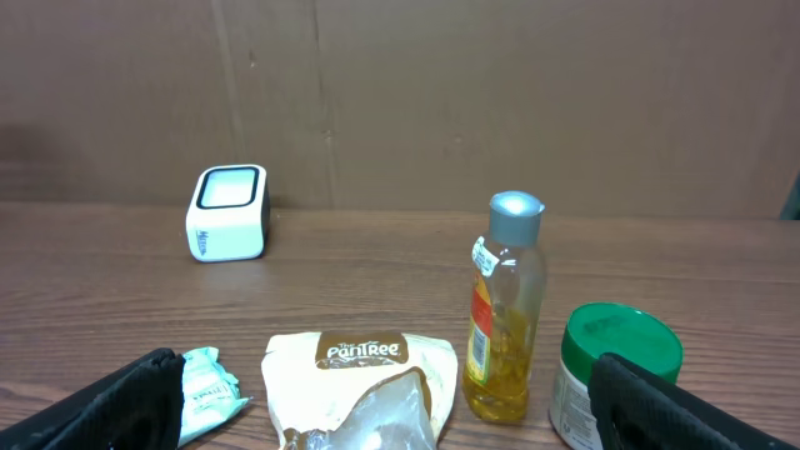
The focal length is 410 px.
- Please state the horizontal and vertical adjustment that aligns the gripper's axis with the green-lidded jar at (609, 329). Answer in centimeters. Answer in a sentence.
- The sideways and vertical offset from the gripper's axis to the green-lidded jar at (609, 329) is 13.4 cm to the right and 9.6 cm down.
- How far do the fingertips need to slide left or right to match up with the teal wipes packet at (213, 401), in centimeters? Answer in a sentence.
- The lateral move that lines the hand up with the teal wipes packet at (213, 401) is 13.3 cm to the left.
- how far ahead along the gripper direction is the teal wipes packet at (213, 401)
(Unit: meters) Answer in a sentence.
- Projected onto the approach axis, the distance from the fingertips to the teal wipes packet at (213, 401) comes to 0.138 m.
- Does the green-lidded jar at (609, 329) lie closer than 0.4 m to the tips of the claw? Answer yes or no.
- yes
